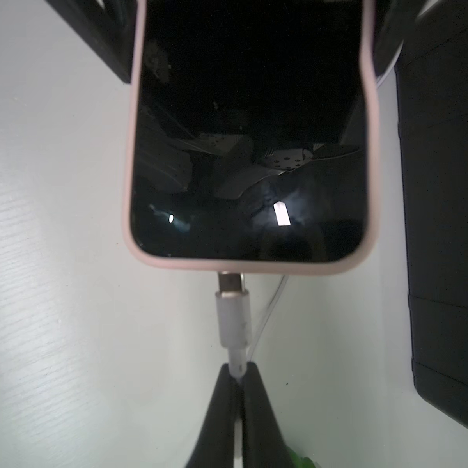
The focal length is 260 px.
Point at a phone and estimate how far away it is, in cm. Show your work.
Position in the image: (253, 192)
Endpoints: (128, 137), (378, 137)
Apparent size = 378 − 128 = 250 px
True size ≈ 7.0 cm
Distance from the camera = focal length × true size ÷ apparent size = 260 × 7.0 ÷ 250 = 7.3 cm
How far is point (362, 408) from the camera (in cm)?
28.3
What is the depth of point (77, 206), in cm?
18.5
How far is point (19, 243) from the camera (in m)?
0.172
